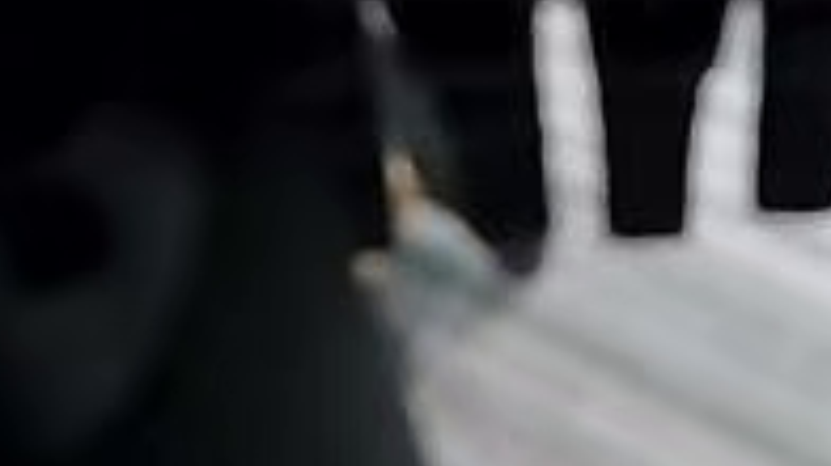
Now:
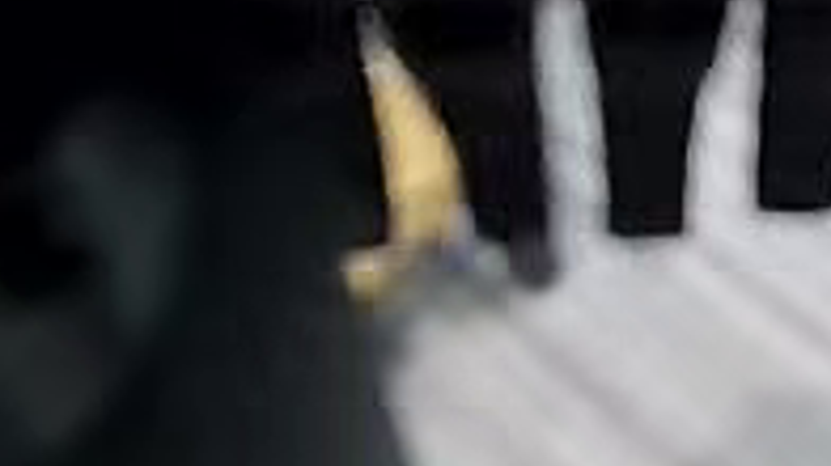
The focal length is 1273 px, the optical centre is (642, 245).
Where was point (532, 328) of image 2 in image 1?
[537, 315]
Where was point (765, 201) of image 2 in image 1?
on the gripper
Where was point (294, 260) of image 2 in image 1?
on the gripper
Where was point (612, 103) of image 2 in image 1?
on the gripper
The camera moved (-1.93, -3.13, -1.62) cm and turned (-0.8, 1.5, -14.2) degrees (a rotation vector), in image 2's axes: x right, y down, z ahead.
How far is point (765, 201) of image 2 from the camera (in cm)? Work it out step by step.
Match in image 1: it moves with the camera, so can't triangulate
Depth by eye ~ 13.5 cm
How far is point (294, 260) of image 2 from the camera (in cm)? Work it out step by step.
Match in image 1: it moves with the camera, so can't triangulate
Depth by eye ~ 7.9 cm
